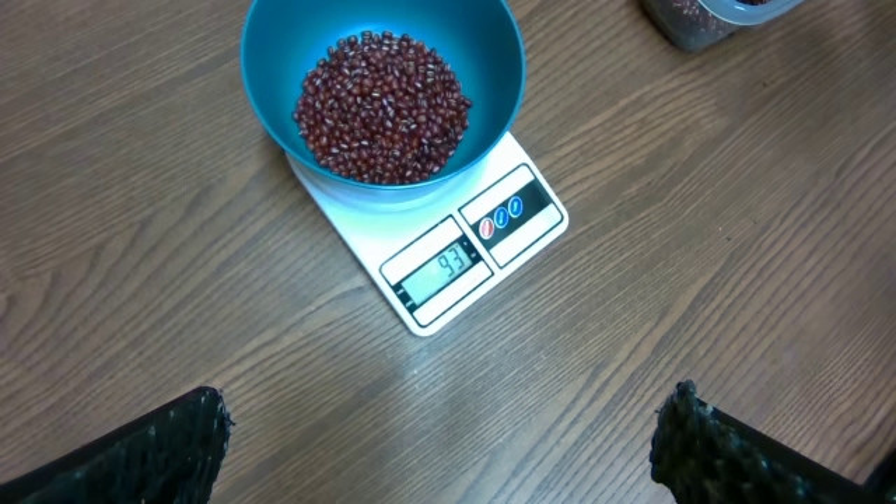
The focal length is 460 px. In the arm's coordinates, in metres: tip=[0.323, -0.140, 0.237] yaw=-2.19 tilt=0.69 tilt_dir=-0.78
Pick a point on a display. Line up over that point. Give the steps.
Display: pixel (452, 261)
Going straight down, the gripper lands at: (403, 373)
Error right in the picture ≈ 0.031 m
Error up in the picture ≈ 0.080 m
Picture right, in the arm's axes = (cos(yaw), sin(yaw)) = (cos(-2.19), sin(-2.19)) = (-0.580, -0.814)
Picture up, in the arm's axes = (-sin(yaw), cos(yaw)) = (0.814, -0.580)
Move = error right × picture right + error up × picture up = 0.031 × (-0.580, -0.814) + 0.080 × (0.814, -0.580) = (0.047, -0.072) m
Target = tip + move = (0.323, -0.140) + (0.047, -0.072) = (0.370, -0.212) m
Distance to move = √(0.047² + (-0.072)²) = 0.086 m
Lined up before moving (within 0.02 m)? 0.086 ≥ 0.02, so no
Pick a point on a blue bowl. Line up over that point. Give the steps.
Blue bowl: pixel (294, 27)
Going straight down, the gripper lands at: (403, 373)
Error right in the picture ≈ -0.082 m
Error up in the picture ≈ 0.218 m
Picture right, in the arm's axes = (cos(yaw), sin(yaw)) = (cos(-2.19), sin(-2.19)) = (-0.580, -0.814)
Picture up, in the arm's axes = (-sin(yaw), cos(yaw)) = (0.814, -0.580)
Move = error right × picture right + error up × picture up = -0.082 × (-0.580, -0.814) + 0.218 × (0.814, -0.580) = (0.225, -0.060) m
Target = tip + move = (0.323, -0.140) + (0.225, -0.060) = (0.548, -0.200) m
Distance to move = √(0.225² + (-0.060)²) = 0.233 m
Lined up before moving (within 0.02 m)? 0.233 ≥ 0.02, so no
